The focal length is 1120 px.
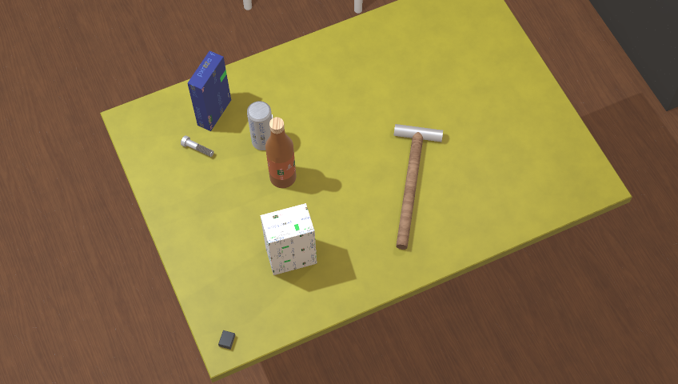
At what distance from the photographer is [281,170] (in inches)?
95.70

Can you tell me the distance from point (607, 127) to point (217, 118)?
5.057 ft

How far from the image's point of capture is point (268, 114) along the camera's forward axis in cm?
244.0

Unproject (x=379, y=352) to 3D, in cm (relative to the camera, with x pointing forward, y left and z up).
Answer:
(326.7, -11.8, -46.9)

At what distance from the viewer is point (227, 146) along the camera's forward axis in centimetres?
255.9

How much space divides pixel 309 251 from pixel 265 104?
0.346 meters

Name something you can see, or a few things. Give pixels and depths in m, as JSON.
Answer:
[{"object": "box", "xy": [209, 90], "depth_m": 2.467}, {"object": "bottle", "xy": [280, 155], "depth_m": 2.380}]

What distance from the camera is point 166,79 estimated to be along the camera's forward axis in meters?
3.717

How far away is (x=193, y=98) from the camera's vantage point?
247.6 cm

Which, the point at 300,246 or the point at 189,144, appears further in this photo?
the point at 189,144

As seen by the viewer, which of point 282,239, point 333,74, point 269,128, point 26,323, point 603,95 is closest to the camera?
point 282,239

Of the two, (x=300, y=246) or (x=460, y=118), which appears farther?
(x=460, y=118)

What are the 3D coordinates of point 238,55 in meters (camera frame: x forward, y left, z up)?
(3.759, 0.337, 0.458)

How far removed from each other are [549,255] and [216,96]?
1341 mm

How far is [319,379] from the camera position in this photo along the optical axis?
323.1 centimetres

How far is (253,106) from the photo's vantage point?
244.9cm

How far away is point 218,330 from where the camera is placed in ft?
7.713

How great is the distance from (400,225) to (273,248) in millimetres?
310
